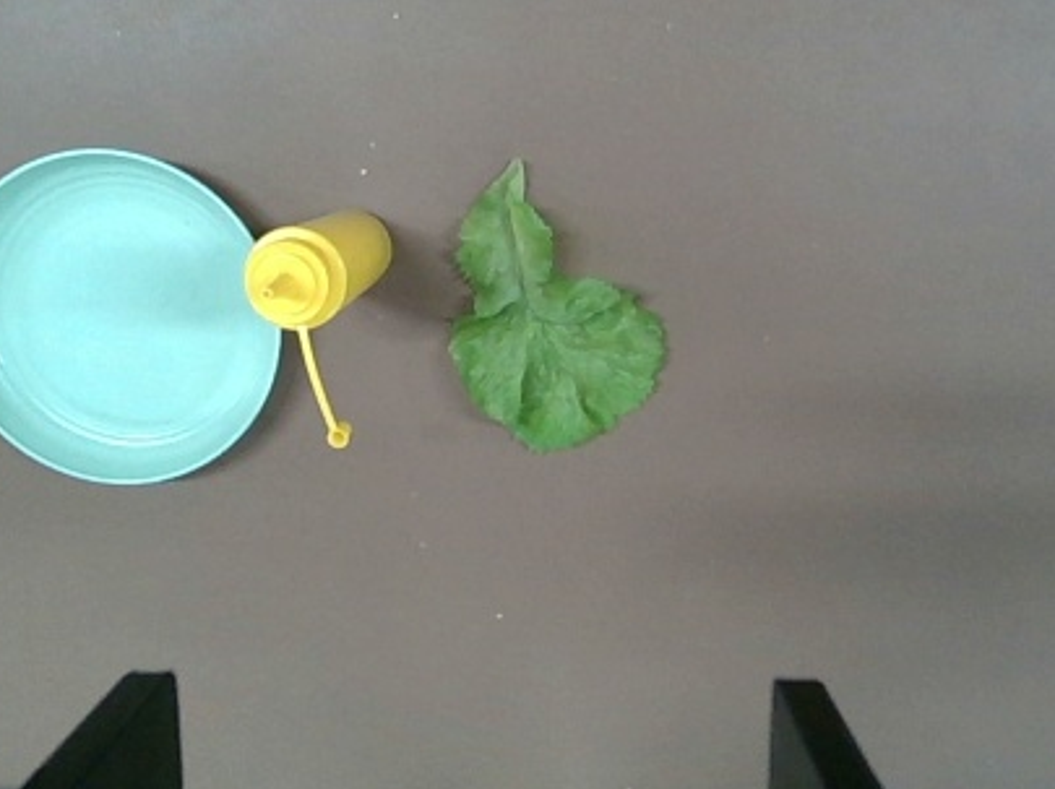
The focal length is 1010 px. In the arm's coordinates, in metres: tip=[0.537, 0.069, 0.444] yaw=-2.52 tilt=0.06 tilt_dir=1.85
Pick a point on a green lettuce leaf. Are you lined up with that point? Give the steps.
Green lettuce leaf: pixel (558, 355)
Where the gripper would land: (540, 308)
Error right in the picture ~ 0.010 m
Error up in the picture ~ -0.028 m
Picture right, in the arm's axes = (cos(yaw), sin(yaw)) = (cos(-2.52), sin(-2.52)) = (-0.813, -0.582)
Picture up, in the arm's axes = (-sin(yaw), cos(yaw)) = (0.582, -0.813)
Move = error right * picture right + error up * picture up = 0.010 * (-0.813, -0.582) + (-0.028) * (0.582, -0.813) = (-0.024, 0.017) m
Target = tip + move = (0.537, 0.069) + (-0.024, 0.017) = (0.513, 0.086) m
Distance to move = sqrt((-0.024)**2 + 0.017**2) = 0.029 m
Lined up (within 0.02 m)? 0.029 >= 0.02, so no
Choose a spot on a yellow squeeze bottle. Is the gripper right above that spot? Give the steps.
Yellow squeeze bottle: pixel (316, 266)
Where the gripper would land: (540, 308)
Error right in the picture ~ -0.096 m
Error up in the picture ~ 0.041 m
Picture right, in the arm's axes = (cos(yaw), sin(yaw)) = (cos(-2.52), sin(-2.52)) = (-0.813, -0.582)
Picture up, in the arm's axes = (-sin(yaw), cos(yaw)) = (0.582, -0.813)
Move = error right * picture right + error up * picture up = -0.096 * (-0.813, -0.582) + 0.041 * (0.582, -0.813) = (0.102, 0.023) m
Target = tip + move = (0.537, 0.069) + (0.102, 0.023) = (0.639, 0.092) m
Distance to move = sqrt(0.102**2 + 0.023**2) = 0.105 m
Lined up (within 0.02 m)? 0.105 >= 0.02, so no
